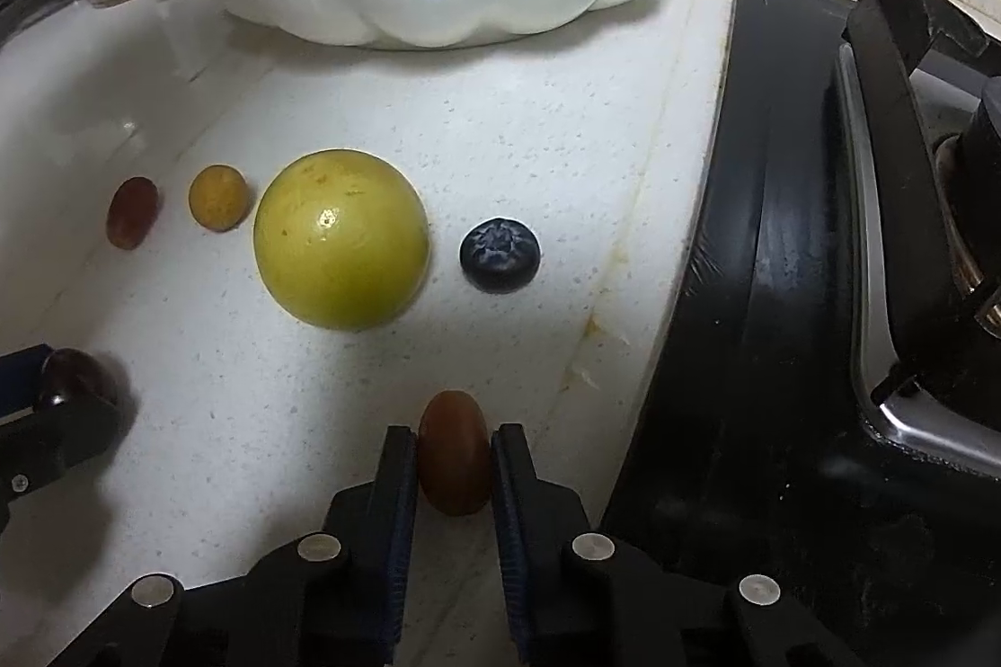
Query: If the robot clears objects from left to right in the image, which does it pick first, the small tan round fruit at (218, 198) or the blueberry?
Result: the small tan round fruit
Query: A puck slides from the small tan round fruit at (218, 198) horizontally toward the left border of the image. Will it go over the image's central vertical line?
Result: no
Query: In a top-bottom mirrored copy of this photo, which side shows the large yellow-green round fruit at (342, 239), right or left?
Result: left
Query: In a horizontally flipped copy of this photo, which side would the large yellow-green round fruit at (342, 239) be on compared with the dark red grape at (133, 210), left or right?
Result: left
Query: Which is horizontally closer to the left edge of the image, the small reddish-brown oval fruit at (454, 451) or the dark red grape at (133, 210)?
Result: the dark red grape
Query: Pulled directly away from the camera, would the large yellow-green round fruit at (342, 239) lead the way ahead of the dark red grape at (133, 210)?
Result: no
